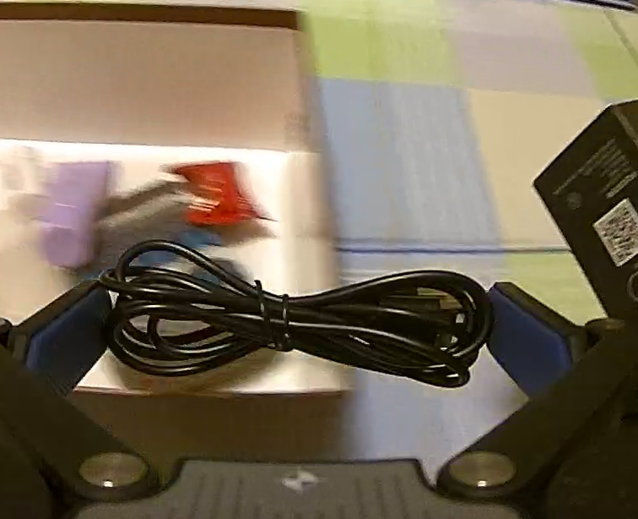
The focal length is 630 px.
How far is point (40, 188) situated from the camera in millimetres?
367

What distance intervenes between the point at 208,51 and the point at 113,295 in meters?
0.263

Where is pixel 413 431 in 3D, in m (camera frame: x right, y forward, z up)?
(0.050, 0.331, -0.094)

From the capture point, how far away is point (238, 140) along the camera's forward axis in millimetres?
431

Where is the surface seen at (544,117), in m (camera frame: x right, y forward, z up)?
(0.197, 0.511, 0.117)

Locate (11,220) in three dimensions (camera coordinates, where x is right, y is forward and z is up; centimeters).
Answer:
(-19.4, 36.5, 1.9)

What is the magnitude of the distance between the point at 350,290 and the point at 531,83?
459 mm

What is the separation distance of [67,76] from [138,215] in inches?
4.15

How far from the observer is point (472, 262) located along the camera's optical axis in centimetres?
40.7

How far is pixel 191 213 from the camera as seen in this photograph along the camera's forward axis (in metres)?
0.373

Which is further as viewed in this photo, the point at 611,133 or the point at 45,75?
the point at 45,75

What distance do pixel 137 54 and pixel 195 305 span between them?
27.0 cm

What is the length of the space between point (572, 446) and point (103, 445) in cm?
5.5

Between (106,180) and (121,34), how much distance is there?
0.315 ft

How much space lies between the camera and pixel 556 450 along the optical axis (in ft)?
0.223

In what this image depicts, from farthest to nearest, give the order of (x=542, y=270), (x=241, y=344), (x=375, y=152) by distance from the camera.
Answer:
(x=375, y=152)
(x=542, y=270)
(x=241, y=344)

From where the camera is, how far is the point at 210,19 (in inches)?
13.81

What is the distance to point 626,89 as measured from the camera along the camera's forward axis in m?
0.555

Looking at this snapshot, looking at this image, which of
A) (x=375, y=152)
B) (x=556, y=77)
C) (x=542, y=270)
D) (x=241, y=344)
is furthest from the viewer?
(x=556, y=77)

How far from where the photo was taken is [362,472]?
0.217 ft

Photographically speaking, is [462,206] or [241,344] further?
[462,206]

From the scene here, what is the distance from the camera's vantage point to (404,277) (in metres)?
0.153

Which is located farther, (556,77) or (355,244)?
(556,77)
